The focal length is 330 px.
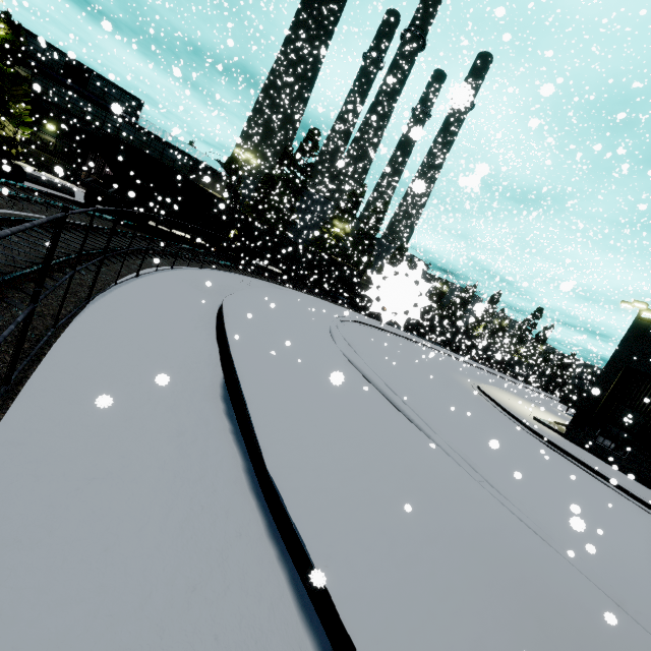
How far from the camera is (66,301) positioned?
635cm

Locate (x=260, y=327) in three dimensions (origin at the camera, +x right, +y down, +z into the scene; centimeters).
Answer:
(-219, 5, 1104)

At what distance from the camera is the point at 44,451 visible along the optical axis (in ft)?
10.3

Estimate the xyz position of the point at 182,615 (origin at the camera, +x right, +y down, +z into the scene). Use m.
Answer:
(-1.04, 2.12, 2.38)

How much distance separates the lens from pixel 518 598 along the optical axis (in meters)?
4.02

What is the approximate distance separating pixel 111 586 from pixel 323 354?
923 centimetres

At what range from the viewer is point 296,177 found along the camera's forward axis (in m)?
44.2

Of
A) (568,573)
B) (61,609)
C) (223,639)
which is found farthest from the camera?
(568,573)

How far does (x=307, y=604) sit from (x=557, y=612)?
10.9ft

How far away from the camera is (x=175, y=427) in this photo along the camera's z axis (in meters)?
4.33

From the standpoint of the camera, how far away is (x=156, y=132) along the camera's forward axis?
3366 centimetres

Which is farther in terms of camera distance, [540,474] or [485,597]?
[540,474]

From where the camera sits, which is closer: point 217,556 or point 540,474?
point 217,556

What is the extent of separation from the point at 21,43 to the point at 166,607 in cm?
3771

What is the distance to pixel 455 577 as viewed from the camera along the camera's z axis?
3.85m

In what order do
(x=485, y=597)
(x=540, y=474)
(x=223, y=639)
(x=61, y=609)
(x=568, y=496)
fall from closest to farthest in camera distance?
(x=61, y=609) → (x=223, y=639) → (x=485, y=597) → (x=568, y=496) → (x=540, y=474)

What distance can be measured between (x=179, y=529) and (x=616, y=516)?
1329 centimetres

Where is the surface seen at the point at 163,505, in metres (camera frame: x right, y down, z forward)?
(-1.57, 1.74, 3.15)

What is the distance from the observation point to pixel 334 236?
47219mm

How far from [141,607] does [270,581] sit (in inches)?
47.4

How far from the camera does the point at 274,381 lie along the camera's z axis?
22.9ft

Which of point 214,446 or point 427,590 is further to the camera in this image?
point 214,446

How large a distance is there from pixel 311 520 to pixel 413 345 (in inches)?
1321
